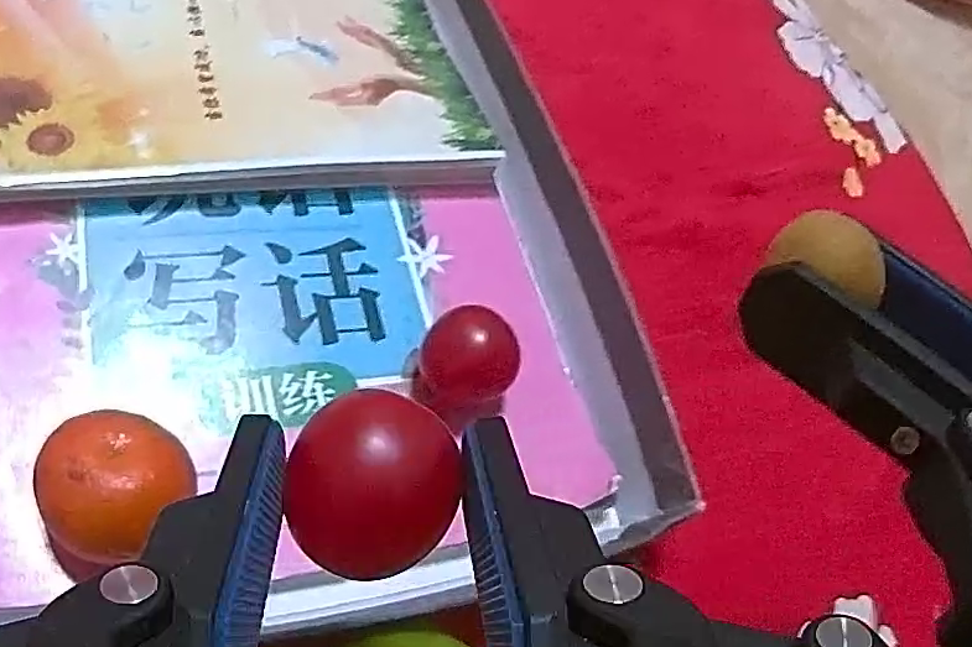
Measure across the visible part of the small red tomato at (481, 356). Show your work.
Real span ≈ 3.1 cm
Edges: (419, 356), (520, 356)
Span in the image = 520 − 419 = 101 px
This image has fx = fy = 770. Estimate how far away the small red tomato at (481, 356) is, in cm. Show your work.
Depth = focal length × real span / span in the image = 770 × 3.1 / 101 = 23.6 cm
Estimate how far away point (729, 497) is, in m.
0.25
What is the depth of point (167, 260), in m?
0.24
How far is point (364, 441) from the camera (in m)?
0.11
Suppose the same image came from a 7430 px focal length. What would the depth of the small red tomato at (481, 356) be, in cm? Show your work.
Depth = focal length × real span / span in the image = 7430 × 3.1 / 101 = 228.0 cm
